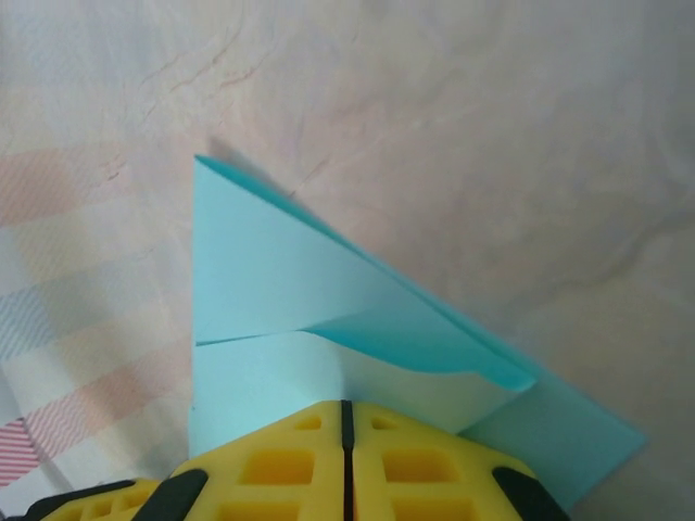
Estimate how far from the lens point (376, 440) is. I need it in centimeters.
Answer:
approx. 7.1cm
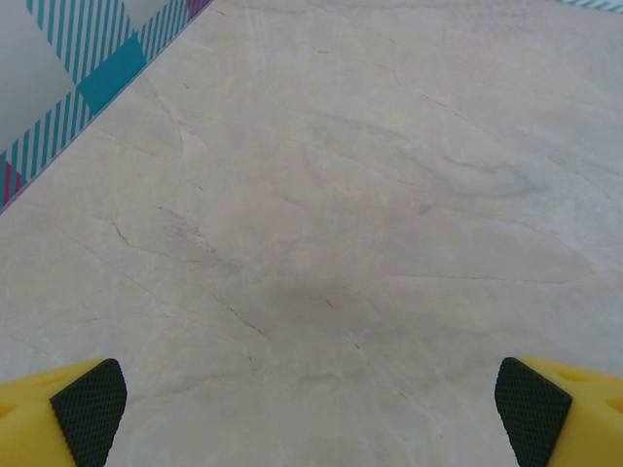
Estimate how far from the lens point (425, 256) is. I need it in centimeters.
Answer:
approx. 22.8cm
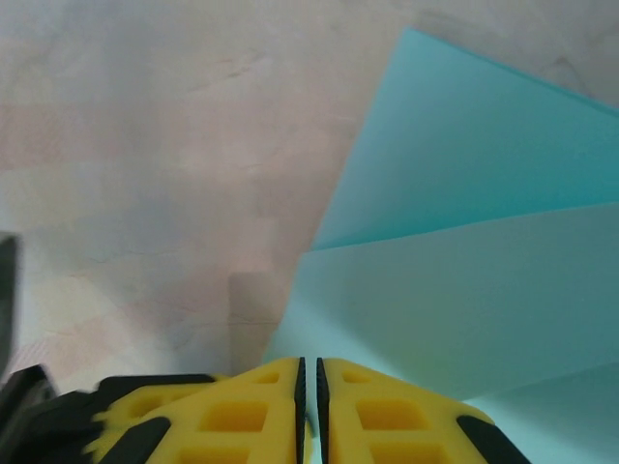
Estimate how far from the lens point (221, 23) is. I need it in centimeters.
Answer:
approx. 11.0cm
